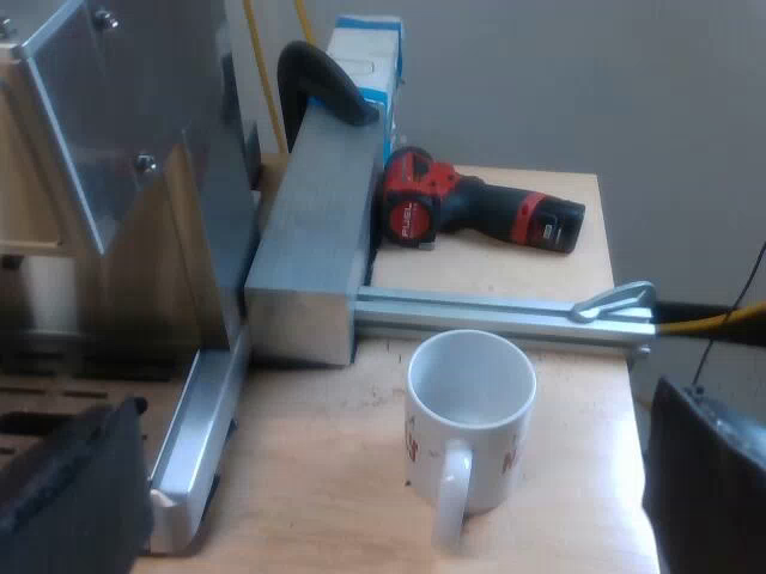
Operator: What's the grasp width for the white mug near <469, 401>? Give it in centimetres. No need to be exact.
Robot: 7
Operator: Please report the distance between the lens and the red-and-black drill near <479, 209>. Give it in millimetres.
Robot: 679
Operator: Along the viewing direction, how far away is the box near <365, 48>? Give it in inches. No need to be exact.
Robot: 33
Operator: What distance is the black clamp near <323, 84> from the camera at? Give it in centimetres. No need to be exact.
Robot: 72
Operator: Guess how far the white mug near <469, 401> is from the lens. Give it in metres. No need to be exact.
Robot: 0.52
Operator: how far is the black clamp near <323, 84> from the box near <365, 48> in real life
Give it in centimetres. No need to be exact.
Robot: 13
